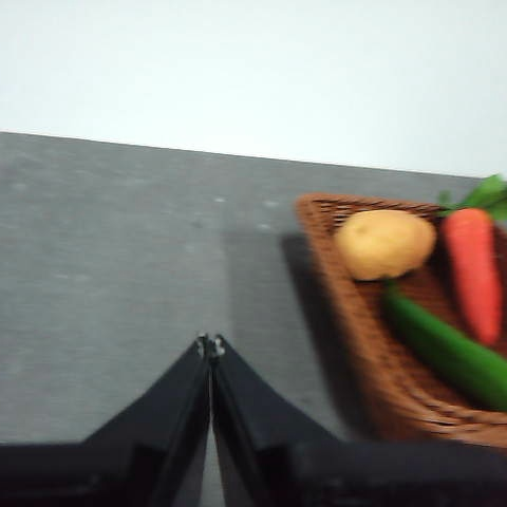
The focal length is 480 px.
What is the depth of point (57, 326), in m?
0.343
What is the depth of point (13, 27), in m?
0.656
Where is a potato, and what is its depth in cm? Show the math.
Location: (386, 243)
Endpoints: (381, 209), (388, 278)
Apparent span = √((388 - 381)² + (278 - 209)²) = 69 px
Physical span ≈ 6.2 cm
Distance = focal length × physical span / apparent span = 480 × 6.2 / 69 = 43.1 cm
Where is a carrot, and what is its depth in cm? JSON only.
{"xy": [477, 271], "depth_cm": 39.2}
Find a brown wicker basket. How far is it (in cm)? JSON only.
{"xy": [361, 316], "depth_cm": 28.8}
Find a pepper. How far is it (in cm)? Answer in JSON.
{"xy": [455, 353], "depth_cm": 31.2}
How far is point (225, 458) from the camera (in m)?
0.102
